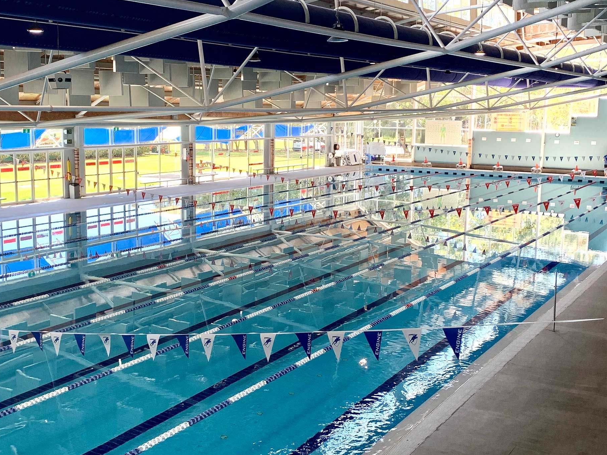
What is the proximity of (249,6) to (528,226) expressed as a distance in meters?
13.0

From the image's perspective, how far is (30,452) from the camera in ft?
18.4

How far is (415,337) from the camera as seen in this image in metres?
6.73

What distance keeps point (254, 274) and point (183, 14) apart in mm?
5471

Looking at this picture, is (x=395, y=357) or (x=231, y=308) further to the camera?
(x=231, y=308)

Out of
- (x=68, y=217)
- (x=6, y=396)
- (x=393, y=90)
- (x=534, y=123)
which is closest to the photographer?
(x=6, y=396)

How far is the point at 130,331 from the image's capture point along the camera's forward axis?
858 centimetres

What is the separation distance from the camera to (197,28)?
618 cm

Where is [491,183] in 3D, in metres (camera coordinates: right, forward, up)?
(7.54, 25.01, 1.78)

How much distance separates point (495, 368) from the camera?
271 inches

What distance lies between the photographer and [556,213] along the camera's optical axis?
18768 mm

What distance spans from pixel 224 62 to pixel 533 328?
7.12 metres

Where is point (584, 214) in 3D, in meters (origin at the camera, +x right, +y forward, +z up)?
(8.43, 18.73, 0.40)

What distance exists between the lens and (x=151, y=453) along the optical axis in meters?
5.64

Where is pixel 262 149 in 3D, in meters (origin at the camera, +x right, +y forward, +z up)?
(-2.06, 31.57, 3.95)

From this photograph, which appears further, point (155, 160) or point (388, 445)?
point (155, 160)

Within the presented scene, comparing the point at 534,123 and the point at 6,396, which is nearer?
the point at 6,396

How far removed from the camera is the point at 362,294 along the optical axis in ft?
34.2

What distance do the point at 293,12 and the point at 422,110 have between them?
13368mm

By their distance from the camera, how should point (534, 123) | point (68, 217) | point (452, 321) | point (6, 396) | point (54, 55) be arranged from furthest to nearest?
point (534, 123)
point (68, 217)
point (54, 55)
point (452, 321)
point (6, 396)

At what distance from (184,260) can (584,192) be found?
18263 millimetres

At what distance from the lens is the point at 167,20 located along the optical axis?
7221 millimetres

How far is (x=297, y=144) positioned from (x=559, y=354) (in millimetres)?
27033
